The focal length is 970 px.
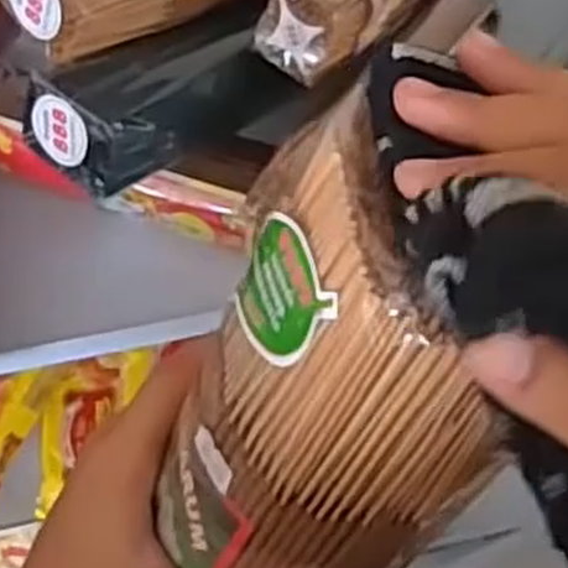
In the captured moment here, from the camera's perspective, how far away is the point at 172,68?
56.8cm

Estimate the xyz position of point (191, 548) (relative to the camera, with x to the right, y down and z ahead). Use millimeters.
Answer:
(-31, 89, 331)

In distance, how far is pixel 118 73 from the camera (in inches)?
21.24

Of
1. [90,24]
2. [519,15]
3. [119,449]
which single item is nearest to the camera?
[119,449]

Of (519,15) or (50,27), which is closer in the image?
(50,27)

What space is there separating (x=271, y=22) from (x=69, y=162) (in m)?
0.143

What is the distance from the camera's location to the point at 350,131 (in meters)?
0.261

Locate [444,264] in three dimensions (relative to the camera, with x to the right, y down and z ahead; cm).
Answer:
(3.2, -0.4, 19.3)

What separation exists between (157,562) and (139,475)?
30 mm

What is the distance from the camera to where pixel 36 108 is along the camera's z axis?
0.527m

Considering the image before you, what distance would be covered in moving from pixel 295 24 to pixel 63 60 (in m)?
0.133

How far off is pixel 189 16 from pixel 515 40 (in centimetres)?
36.7

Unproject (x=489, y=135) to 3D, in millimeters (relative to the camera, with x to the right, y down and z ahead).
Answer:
(52, -37, 244)

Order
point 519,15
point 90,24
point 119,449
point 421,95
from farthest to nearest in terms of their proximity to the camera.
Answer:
1. point 519,15
2. point 90,24
3. point 119,449
4. point 421,95

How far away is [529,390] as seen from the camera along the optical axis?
0.212m

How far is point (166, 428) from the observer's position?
35.1 centimetres

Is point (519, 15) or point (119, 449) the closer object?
point (119, 449)

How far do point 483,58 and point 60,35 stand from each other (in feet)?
1.041

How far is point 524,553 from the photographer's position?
1037 mm

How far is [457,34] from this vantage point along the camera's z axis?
0.676 meters

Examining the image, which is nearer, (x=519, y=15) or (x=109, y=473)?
(x=109, y=473)

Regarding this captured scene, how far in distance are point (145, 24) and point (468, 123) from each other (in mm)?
340

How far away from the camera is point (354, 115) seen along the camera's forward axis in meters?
0.263
